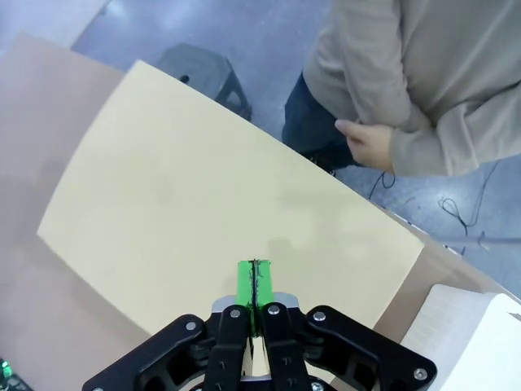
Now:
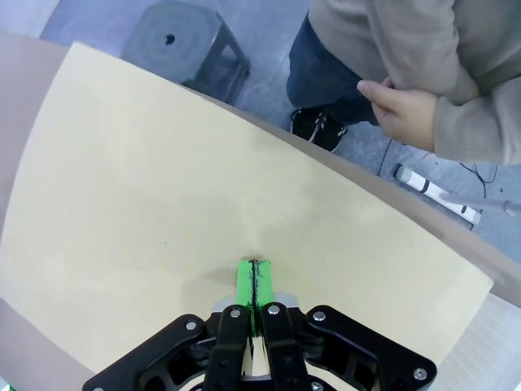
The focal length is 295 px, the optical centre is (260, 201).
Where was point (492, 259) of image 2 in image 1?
[444, 256]
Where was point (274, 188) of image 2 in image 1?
[261, 159]
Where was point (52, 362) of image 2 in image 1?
[54, 330]
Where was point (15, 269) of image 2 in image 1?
[65, 211]
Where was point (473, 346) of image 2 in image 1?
[429, 327]
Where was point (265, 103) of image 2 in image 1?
hidden
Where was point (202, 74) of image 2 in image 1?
hidden
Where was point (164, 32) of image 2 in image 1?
[181, 72]
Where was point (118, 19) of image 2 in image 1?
[136, 57]
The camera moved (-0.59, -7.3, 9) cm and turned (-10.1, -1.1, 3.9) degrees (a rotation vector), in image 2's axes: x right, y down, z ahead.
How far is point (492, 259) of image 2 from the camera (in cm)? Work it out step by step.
Same point in image 1: (444, 256)
Lens distortion: too large to triangulate
Depth by eye ≈ 27.0 cm
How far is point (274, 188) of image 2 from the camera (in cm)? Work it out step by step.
Same point in image 1: (261, 159)
Lens distortion: small
Corrected for the turn = (261, 159) rotated by (10.1, 1.1, -3.9) degrees = (262, 104)
Disparity in y = 104 - 188 = -84 px
Pixels from centre = 104 - 201 = -97 px
Depth = (focal length · move down - pixels from centre · move ahead) / disparity = (295 · (-7.3) - (-97) · 9) / (-84) = (-2153.5 - (-873)) / (-84) = -1280.5 / (-84) = 15.2 cm
